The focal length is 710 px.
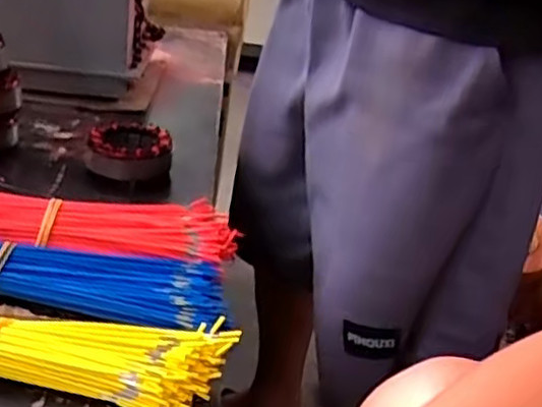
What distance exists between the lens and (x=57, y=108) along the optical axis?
0.843 metres

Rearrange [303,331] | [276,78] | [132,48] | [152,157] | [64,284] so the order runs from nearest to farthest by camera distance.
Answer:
[64,284]
[152,157]
[276,78]
[132,48]
[303,331]

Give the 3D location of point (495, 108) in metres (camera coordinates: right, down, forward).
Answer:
(0.170, -0.072, 0.544)

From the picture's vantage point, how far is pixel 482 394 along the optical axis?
301mm

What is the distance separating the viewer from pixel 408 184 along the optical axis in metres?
0.553

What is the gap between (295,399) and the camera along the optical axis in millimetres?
1078

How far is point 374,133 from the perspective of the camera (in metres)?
0.564

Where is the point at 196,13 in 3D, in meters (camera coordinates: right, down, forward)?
(-0.142, -0.363, 1.353)

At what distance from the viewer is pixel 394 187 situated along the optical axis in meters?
0.558

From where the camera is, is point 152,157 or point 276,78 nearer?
point 152,157

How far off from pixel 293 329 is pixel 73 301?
52.4 centimetres

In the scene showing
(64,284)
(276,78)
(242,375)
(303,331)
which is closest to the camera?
(64,284)

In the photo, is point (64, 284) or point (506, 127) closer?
point (64, 284)

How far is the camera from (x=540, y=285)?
1006 mm

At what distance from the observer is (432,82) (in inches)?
21.32

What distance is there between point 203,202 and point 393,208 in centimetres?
16.0

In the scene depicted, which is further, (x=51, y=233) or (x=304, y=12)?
(x=304, y=12)

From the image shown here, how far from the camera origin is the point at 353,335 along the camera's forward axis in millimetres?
636

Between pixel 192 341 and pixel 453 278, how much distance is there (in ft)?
0.839

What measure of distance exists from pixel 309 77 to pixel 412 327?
245mm

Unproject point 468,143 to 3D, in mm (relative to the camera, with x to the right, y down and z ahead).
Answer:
(149, -45, 543)

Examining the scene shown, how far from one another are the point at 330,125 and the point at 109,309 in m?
0.255

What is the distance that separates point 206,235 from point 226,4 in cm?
87.1
